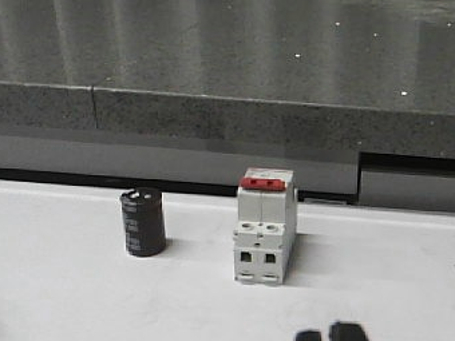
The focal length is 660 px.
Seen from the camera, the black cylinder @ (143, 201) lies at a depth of 0.481 meters.
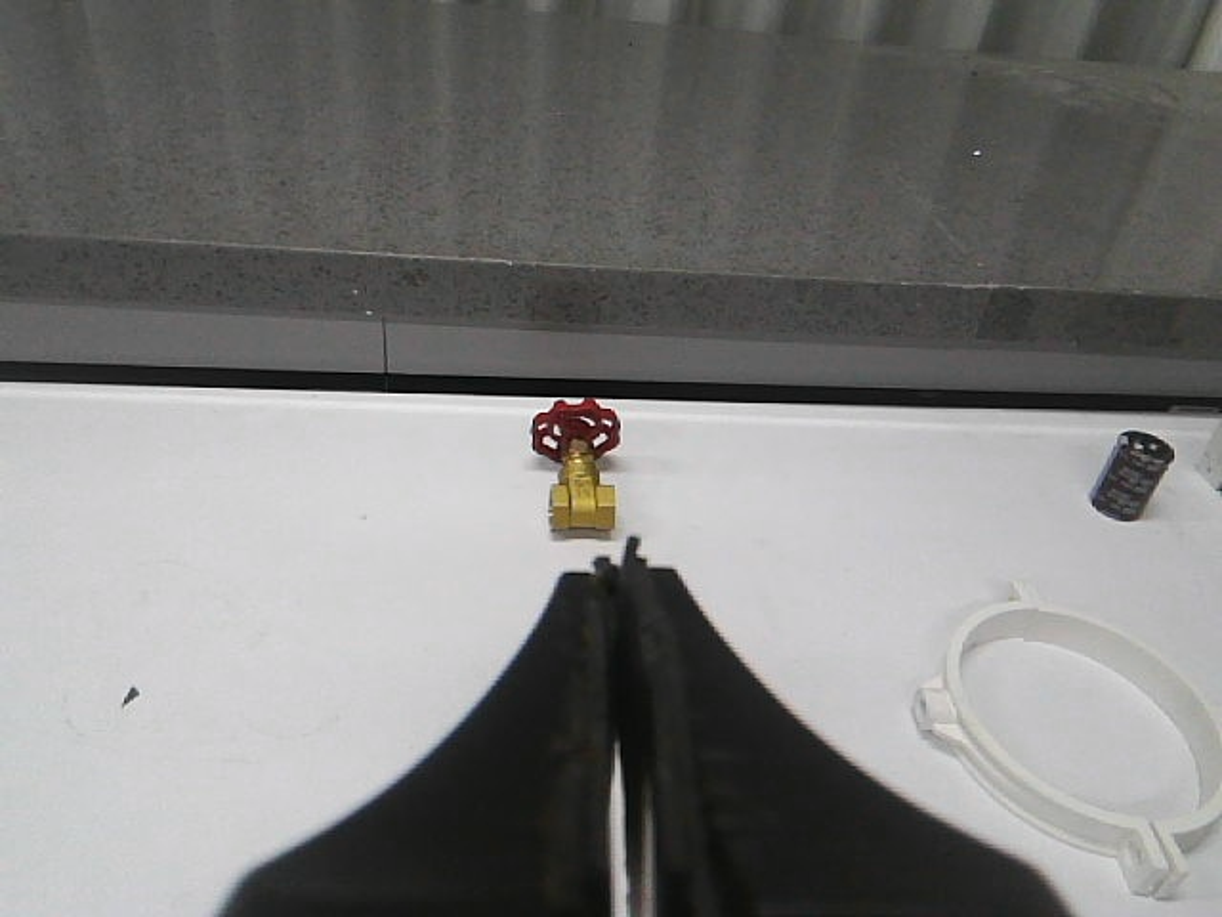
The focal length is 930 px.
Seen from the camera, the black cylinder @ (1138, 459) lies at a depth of 0.532 meters.
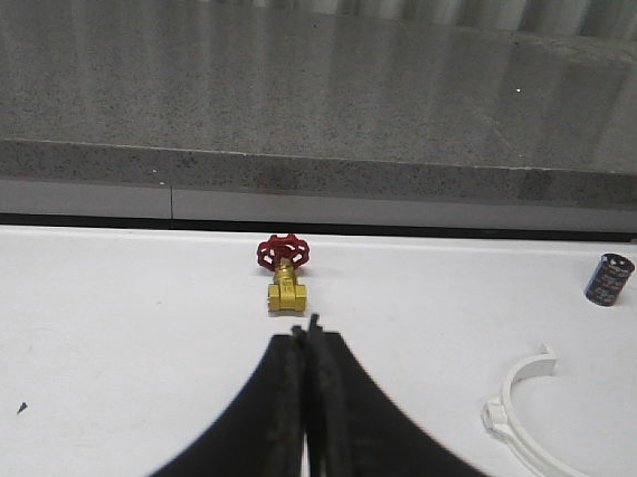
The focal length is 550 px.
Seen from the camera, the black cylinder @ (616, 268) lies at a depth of 0.532 meters.
